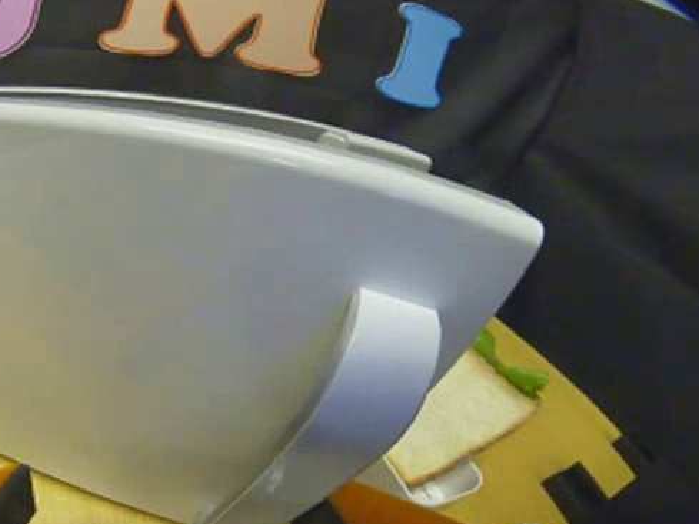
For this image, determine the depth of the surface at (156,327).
11.3 cm
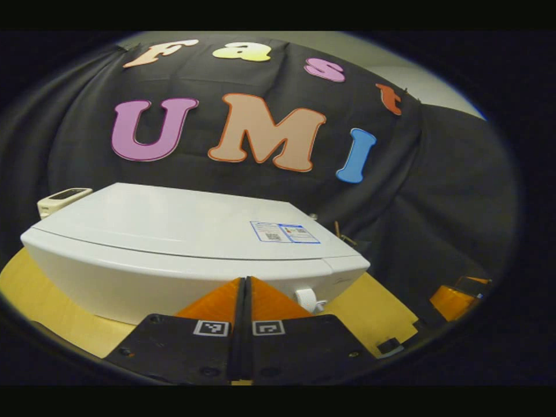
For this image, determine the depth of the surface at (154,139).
43.4 cm
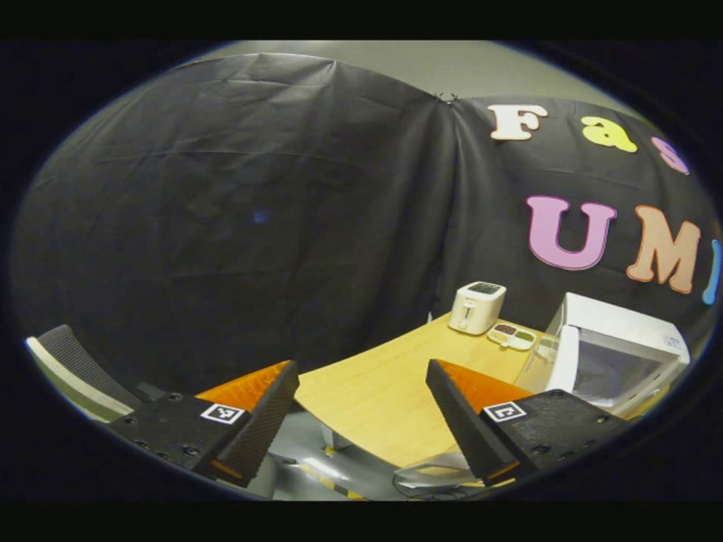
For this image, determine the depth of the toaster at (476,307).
61.6 cm
